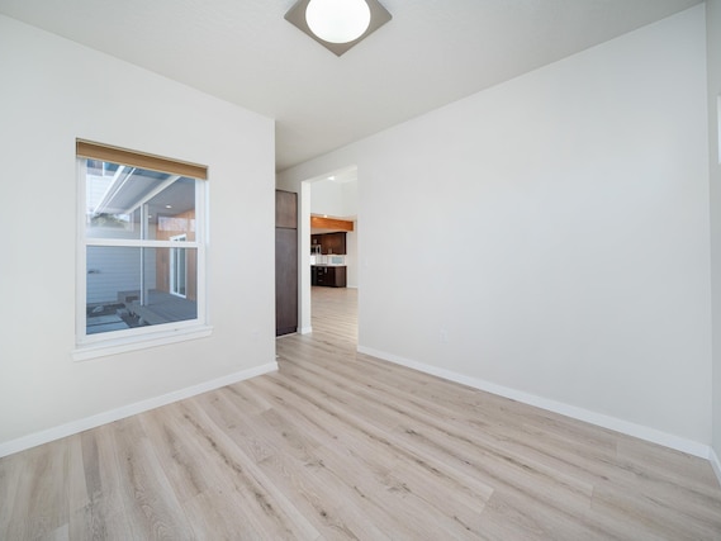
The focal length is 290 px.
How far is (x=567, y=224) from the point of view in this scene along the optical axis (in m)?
2.29

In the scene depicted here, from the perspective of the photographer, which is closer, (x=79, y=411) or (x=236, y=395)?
(x=79, y=411)

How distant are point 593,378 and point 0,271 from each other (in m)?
3.98

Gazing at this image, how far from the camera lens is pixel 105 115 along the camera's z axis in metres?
2.03

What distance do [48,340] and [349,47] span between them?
2.85 metres

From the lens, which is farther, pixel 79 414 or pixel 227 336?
pixel 227 336

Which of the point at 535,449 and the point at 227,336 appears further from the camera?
the point at 227,336

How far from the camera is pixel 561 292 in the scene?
7.62 feet

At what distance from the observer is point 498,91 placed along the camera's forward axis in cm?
259

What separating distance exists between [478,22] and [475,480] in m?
2.74

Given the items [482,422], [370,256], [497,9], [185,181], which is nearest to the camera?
[497,9]

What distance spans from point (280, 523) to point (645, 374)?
2.40m

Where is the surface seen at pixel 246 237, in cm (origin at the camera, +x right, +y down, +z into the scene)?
(-116, -34, 289)

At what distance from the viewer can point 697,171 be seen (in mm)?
1853

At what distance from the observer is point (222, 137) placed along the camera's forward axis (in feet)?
8.82

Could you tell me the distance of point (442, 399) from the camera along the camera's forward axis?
99.4 inches

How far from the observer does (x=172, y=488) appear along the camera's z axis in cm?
147

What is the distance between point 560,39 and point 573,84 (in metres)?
0.33

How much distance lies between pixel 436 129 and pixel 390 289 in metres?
1.78

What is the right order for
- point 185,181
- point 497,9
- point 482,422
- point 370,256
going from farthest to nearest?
point 370,256, point 185,181, point 482,422, point 497,9

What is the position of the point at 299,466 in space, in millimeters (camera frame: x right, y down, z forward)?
(-358, 1135, 1668)

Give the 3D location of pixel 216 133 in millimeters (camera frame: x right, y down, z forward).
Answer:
(-1353, -1275, 2642)

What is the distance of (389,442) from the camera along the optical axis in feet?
6.28
